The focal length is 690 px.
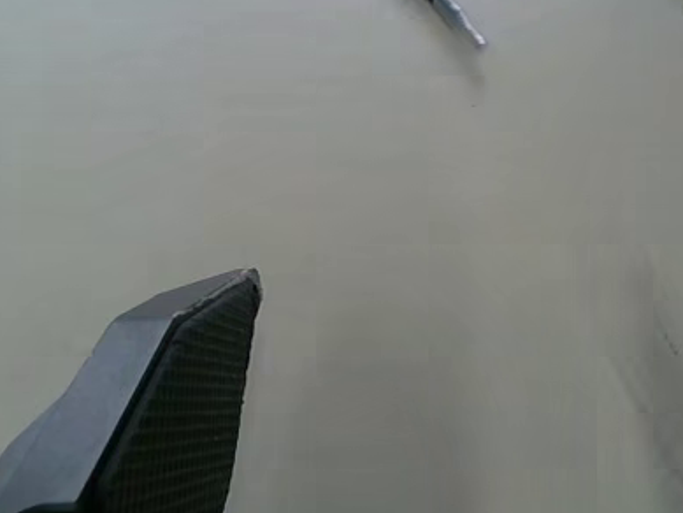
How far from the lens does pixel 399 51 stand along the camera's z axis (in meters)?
0.158

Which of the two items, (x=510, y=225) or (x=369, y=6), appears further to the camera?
(x=369, y=6)

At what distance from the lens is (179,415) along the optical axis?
7.5 cm

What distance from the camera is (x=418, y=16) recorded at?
0.165 meters

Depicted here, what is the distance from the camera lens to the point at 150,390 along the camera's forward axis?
68mm

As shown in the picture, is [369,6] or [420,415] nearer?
[420,415]

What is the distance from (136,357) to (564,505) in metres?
0.068

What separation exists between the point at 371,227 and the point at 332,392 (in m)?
0.034

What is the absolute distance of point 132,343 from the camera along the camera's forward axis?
0.244ft

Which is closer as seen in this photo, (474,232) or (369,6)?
(474,232)

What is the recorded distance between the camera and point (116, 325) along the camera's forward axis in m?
0.078

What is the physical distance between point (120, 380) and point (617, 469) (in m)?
0.076

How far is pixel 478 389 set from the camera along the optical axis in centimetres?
11.3

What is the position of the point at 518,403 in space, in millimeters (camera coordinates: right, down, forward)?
(29, 24, 111)

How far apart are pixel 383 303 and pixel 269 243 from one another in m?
0.023

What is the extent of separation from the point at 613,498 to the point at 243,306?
6.2cm

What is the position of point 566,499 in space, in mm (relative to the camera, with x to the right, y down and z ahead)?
(34, 37, 103)

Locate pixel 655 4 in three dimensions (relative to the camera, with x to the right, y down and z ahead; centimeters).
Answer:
(8.1, -6.5, 16.7)

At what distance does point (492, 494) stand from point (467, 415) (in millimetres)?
13

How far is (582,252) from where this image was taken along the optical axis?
0.125 meters

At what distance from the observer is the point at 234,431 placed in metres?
0.090
